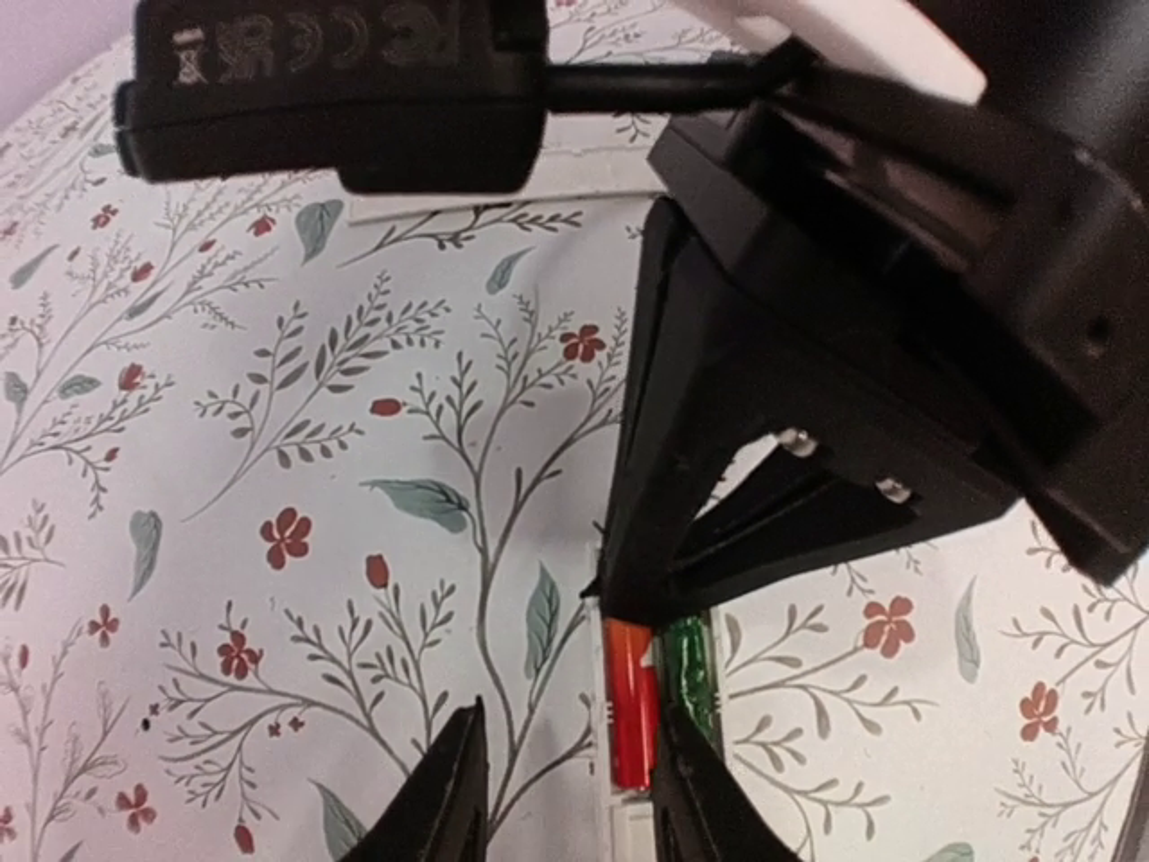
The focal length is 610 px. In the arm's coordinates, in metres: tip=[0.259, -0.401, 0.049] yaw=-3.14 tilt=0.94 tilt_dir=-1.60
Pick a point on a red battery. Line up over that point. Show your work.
Red battery: pixel (632, 677)
Where the gripper would land: (564, 729)
Offset right in the image ≈ 0.014 m
Offset up in the image ≈ 0.012 m
Image right, in the arm's axes = (cos(yaw), sin(yaw)) = (cos(-3.14), sin(-3.14)) = (-1.000, -0.002)
Image up, in the arm's axes = (-sin(yaw), cos(yaw)) = (0.002, -1.000)
Move = offset right · image right + offset up · image up = 0.014 · (-1.000, -0.002) + 0.012 · (0.002, -1.000) = (-0.014, -0.012) m
New position = tip + move = (0.259, -0.401) + (-0.014, -0.012) = (0.245, -0.413) m
Length of the move = √((-0.014)² + (-0.012)²) = 0.018 m
Already lined up (within 0.02 m)? 0.018 < 0.02, so yes
